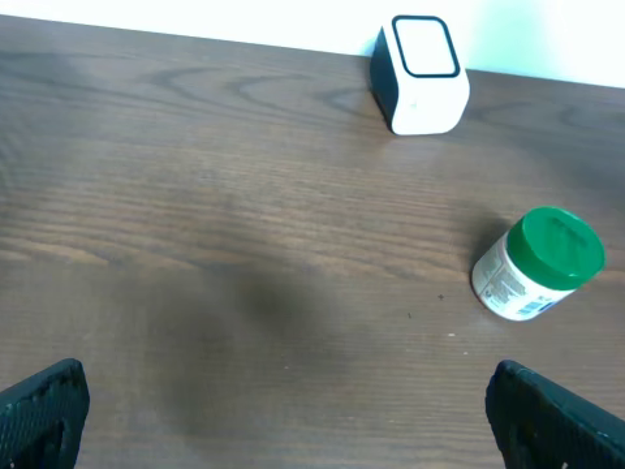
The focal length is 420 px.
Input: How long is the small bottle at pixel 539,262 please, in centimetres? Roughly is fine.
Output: 10 centimetres, roughly.
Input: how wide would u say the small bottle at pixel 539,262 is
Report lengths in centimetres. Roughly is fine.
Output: About 6 centimetres, judging by the image.
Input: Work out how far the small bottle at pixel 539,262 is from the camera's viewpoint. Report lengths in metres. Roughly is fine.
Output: Around 0.31 metres.
